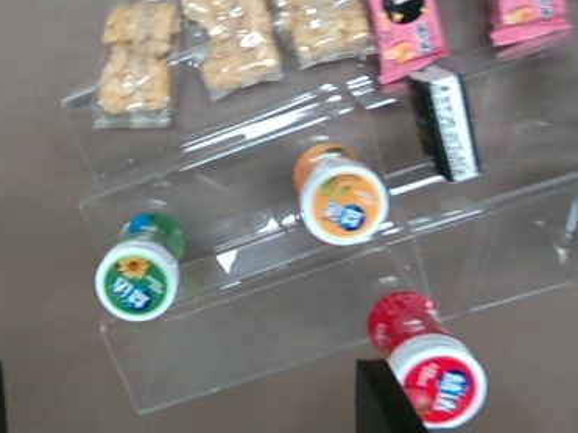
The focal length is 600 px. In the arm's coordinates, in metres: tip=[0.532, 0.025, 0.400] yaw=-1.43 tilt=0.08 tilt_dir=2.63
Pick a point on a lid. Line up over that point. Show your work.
Lid: pixel (139, 271)
Going straight down, the gripper lands at: (237, 131)
Error right in the picture ~ -0.061 m
Error up in the picture ~ -0.069 m
Picture right, in the arm's axes = (cos(yaw), sin(yaw)) = (cos(-1.43), sin(-1.43)) = (0.140, -0.990)
Picture up, in the arm's axes = (-sin(yaw), cos(yaw)) = (0.990, 0.140)
Move = error right * picture right + error up * picture up = -0.061 * (0.140, -0.990) + (-0.069) * (0.990, 0.140) = (-0.077, 0.051) m
New position = tip + move = (0.532, 0.025) + (-0.077, 0.051) = (0.455, 0.076) m
Distance to move = sqrt((-0.077)**2 + 0.051**2) = 0.092 m
Lined up to begin with (within 0.02 m)? 0.092 >= 0.02, so no
